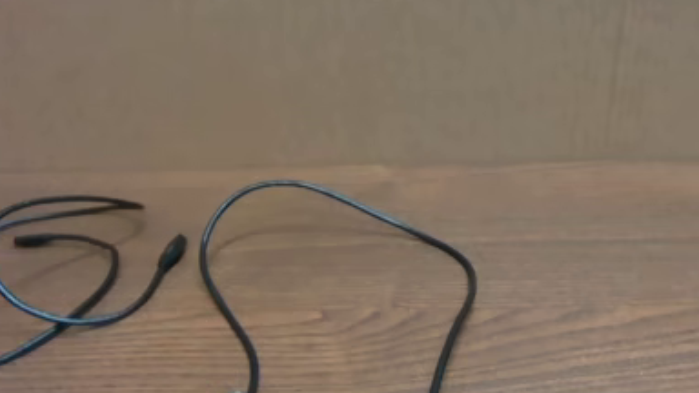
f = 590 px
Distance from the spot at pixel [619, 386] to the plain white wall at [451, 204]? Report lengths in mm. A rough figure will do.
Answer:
no plain white wall in view
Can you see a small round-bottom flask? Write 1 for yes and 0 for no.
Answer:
0
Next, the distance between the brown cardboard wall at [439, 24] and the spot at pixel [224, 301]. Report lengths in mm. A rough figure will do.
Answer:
322
